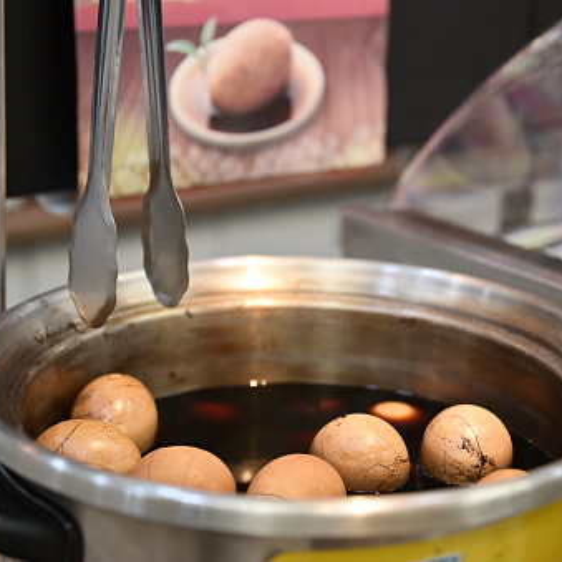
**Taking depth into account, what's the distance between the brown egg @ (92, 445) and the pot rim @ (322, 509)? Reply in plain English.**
About 21.3 centimetres.

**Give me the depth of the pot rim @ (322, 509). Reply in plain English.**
Its depth is about 75.9 centimetres.

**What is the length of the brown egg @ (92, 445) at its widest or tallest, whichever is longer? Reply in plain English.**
It's about 5.6 centimetres long.

